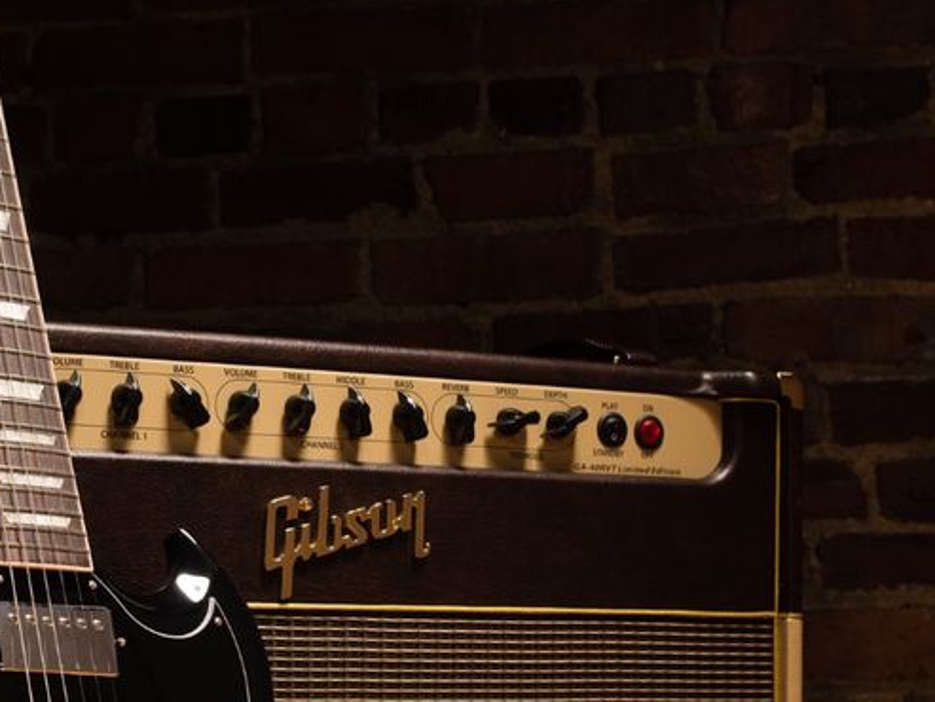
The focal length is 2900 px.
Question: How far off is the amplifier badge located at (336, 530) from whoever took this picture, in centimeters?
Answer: Approximately 181.1 cm.

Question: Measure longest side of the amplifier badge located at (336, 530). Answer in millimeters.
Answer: Roughly 103 mm.

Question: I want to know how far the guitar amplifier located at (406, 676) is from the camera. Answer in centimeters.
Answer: Somewhere near 182.6 cm.

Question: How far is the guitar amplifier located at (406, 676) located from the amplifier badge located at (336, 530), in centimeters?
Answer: Looks like 10.3 cm.

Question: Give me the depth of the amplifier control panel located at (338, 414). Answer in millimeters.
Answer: The camera is 1816 mm from the amplifier control panel located at (338, 414).

